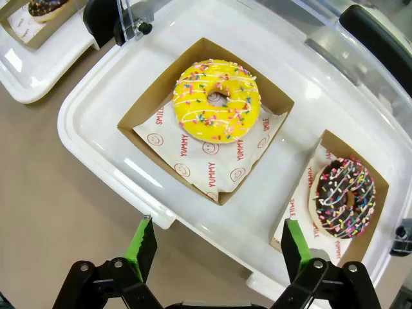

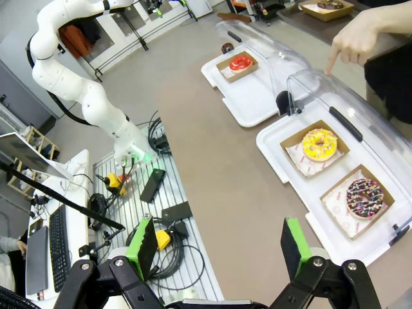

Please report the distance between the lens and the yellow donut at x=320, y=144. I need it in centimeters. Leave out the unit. 55.5
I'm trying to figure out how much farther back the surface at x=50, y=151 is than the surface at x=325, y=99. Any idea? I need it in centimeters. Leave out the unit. 258.5
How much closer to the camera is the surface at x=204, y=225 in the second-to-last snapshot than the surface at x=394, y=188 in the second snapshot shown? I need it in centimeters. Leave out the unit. 19.3
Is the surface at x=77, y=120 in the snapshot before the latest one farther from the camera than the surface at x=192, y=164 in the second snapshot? Nope
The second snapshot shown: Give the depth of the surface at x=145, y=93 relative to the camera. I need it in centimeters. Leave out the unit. 283.5
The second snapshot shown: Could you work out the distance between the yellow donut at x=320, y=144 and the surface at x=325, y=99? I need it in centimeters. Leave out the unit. 13.9
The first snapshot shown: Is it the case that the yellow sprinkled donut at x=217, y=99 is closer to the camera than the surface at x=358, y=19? Nope
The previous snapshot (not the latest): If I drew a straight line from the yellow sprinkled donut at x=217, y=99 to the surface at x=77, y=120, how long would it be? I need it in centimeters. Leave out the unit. 15.9
